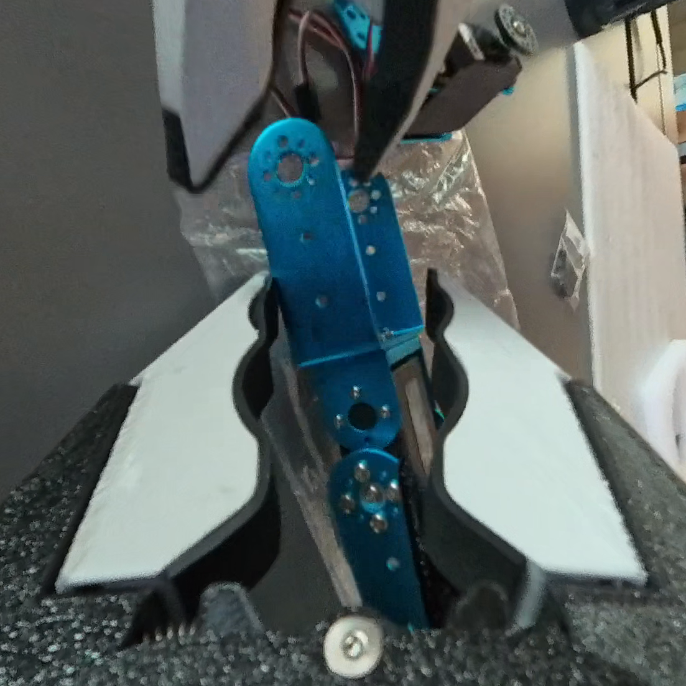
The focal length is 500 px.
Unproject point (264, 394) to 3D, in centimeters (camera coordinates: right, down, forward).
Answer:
(-1.6, 1.1, 10.8)

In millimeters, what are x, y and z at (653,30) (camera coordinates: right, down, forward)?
(326, -329, 503)

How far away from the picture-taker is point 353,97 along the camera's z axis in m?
0.199

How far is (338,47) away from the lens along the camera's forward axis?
0.641 feet

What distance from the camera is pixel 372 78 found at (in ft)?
0.435

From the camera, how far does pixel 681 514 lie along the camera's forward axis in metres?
0.069

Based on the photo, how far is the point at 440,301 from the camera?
4.72 inches

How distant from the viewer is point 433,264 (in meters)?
0.230

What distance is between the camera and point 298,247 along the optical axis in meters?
0.129

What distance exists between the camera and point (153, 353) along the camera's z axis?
14.0cm

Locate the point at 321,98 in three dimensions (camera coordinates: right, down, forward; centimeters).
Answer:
(-0.8, -9.3, 18.7)

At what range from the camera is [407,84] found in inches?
5.01
